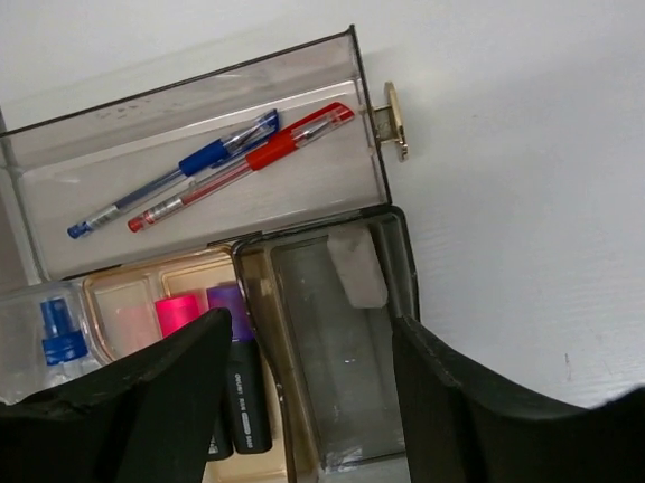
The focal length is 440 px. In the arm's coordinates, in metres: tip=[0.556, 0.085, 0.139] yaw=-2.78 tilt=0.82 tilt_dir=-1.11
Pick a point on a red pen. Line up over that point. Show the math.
Red pen: pixel (333, 116)
Where the gripper would land: (337, 287)
Offset right in the image: about -0.002 m
Offset up in the image: about 0.097 m
Image right, in the arm's axes = (cos(yaw), sin(yaw)) = (cos(-2.78), sin(-2.78)) = (-0.935, -0.354)
Image up, in the arm's axes = (-sin(yaw), cos(yaw)) = (0.354, -0.935)
Move = offset right * image right + offset up * image up = -0.002 * (-0.935, -0.354) + 0.097 * (0.354, -0.935) = (0.036, -0.090) m
New position = tip + move = (0.556, 0.085) + (0.036, -0.090) = (0.592, -0.005) m
Length of the move = sqrt(0.036^2 + (-0.090)^2) = 0.097 m
Lined up already (within 0.02 m)? 0.097 >= 0.02, so no
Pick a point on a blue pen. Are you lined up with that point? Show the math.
Blue pen: pixel (243, 140)
Where the gripper would land: (337, 287)
Offset right in the image: about -0.053 m
Offset up in the image: about 0.085 m
Image right, in the arm's axes = (cos(yaw), sin(yaw)) = (cos(-2.78), sin(-2.78)) = (-0.935, -0.354)
Image up, in the arm's axes = (-sin(yaw), cos(yaw)) = (0.354, -0.935)
Move = offset right * image right + offset up * image up = -0.053 * (-0.935, -0.354) + 0.085 * (0.354, -0.935) = (0.080, -0.061) m
New position = tip + move = (0.556, 0.085) + (0.080, -0.061) = (0.636, 0.024) m
Length of the move = sqrt(0.080^2 + (-0.061)^2) = 0.101 m
Lined up (within 0.02 m)? 0.101 >= 0.02, so no
